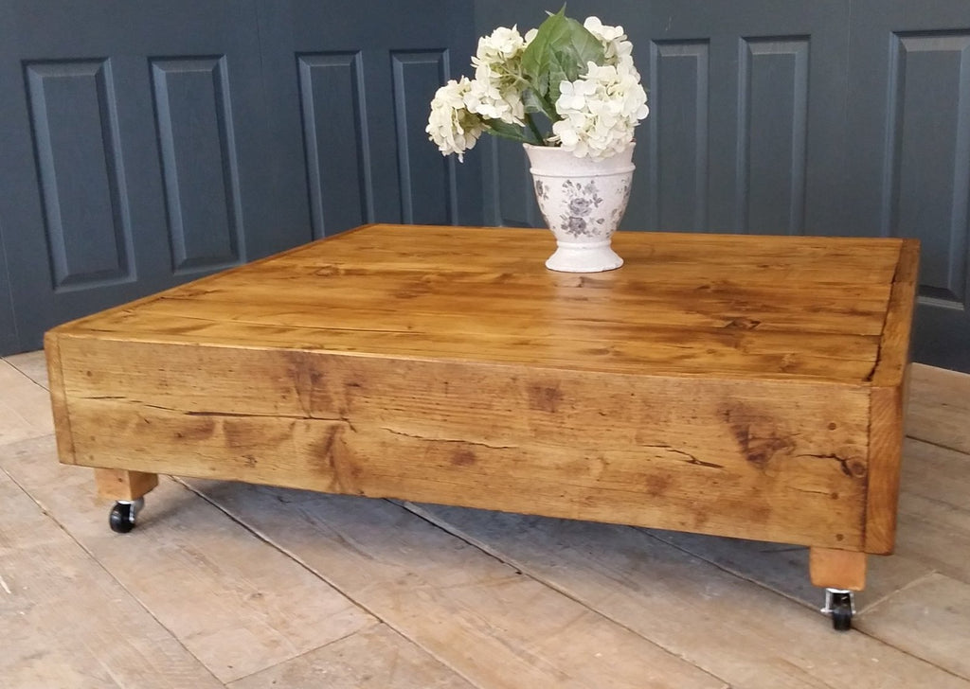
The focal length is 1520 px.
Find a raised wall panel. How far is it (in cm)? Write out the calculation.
Location: (79, 170)
Edge pixels: (65, 62), (94, 283)
Size in the image = √((94 - 65)² + (283 - 62)²) = 223 px
Real size ≈ 45.3 cm
Distance = focal length × real size / size in the image = 1520 × 45.3 / 223 = 308.8 cm
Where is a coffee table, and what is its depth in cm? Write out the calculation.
Location: (520, 380)
Edge pixels: (51, 374), (900, 395)
Size in the image = √((900 - 51)² + (395 - 374)²) = 849 px
Real size ≈ 108.2 cm
Distance = focal length × real size / size in the image = 1520 × 108.2 / 849 = 193.7 cm
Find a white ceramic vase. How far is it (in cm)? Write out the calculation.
Location: (581, 204)
Edge pixels: (571, 153), (592, 272)
Size in the image = √((592 - 571)² + (272 - 153)²) = 121 px
Real size ≈ 17.5 cm
Distance = focal length × real size / size in the image = 1520 × 17.5 / 121 = 219.8 cm
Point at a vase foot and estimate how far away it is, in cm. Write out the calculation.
Location: (583, 258)
Edge pixels: (547, 259), (621, 258)
Size in the image = √((621 - 547)² + (259 - 258)²) = 74 px
Real size ≈ 11.2 cm
Distance = focal length × real size / size in the image = 1520 × 11.2 / 74 = 230.1 cm
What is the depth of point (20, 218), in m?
3.01
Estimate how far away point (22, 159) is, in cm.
299.9
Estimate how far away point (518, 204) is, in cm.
369.4
